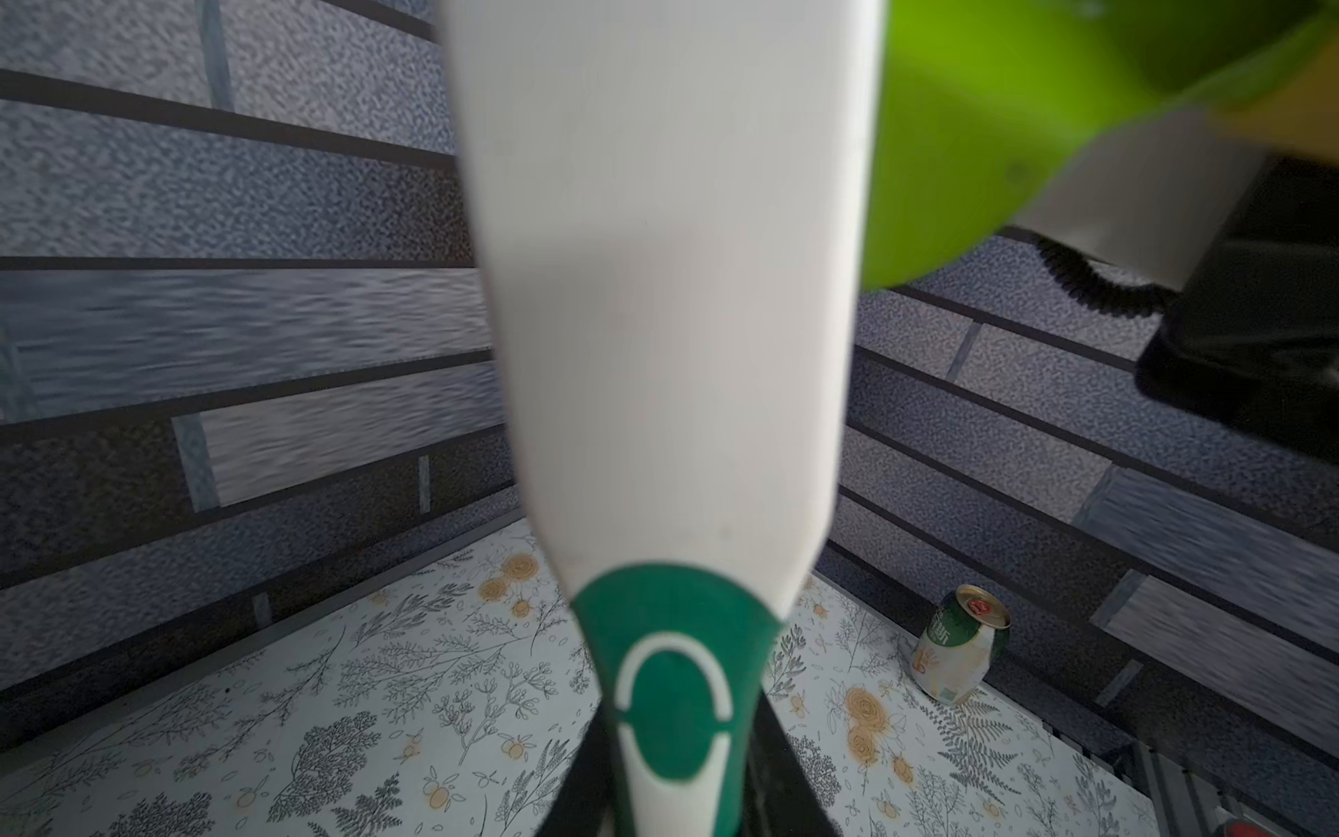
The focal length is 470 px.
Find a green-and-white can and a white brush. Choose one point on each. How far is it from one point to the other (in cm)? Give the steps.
Green-and-white can: pixel (960, 644), depth ≈ 48.7 cm
White brush: pixel (667, 289), depth ≈ 4.5 cm
Difference in the image plane ≈ 37.6 cm
Depth difference = 48.7 - 4.5 = 44.2 cm
Total distance = sqrt(difference in the image plane^2 + depth difference^2) = sqrt(37.6^2 + 44.2^2) = 58.0 cm
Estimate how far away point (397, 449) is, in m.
0.479
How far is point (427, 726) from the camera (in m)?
0.381
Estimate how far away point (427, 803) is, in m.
0.339
